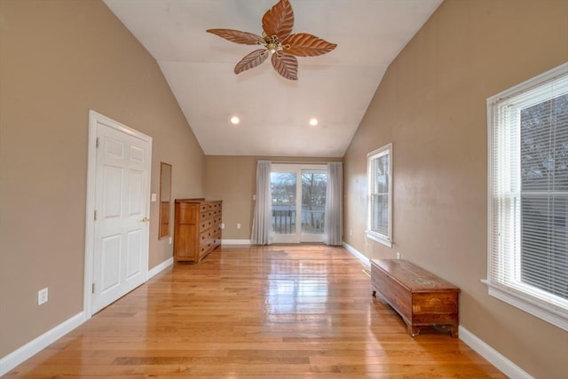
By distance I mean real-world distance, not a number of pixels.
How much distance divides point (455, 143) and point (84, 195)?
3.61m

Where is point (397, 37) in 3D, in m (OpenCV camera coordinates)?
(1.43, -1.92, 3.14)

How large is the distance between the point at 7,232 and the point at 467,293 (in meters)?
3.64

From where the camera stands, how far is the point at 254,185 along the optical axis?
645 cm

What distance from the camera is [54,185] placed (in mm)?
2111

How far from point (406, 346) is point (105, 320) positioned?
2874 millimetres

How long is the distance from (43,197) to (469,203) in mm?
3574

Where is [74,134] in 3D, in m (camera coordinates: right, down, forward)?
(-1.96, -0.51, 2.32)

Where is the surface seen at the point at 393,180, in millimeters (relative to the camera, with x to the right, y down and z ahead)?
(1601, -130, 3615)

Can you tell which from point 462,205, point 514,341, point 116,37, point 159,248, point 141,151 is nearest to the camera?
point 514,341

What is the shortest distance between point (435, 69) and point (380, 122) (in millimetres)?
1507

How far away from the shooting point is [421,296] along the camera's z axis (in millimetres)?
2234

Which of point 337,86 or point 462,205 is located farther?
point 337,86

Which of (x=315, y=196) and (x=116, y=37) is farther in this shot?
(x=315, y=196)

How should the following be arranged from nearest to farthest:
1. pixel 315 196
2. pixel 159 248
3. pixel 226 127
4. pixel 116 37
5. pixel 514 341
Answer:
pixel 514 341 < pixel 116 37 < pixel 159 248 < pixel 226 127 < pixel 315 196

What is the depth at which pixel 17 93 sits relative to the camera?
5.93 feet

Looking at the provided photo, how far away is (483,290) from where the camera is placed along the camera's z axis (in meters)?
1.99

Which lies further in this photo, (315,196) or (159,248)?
(315,196)

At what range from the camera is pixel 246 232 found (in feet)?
21.0

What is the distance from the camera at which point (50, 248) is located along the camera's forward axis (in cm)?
209

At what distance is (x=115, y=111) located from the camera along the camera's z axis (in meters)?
2.88

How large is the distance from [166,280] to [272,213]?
10.6ft

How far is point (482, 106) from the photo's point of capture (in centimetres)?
202
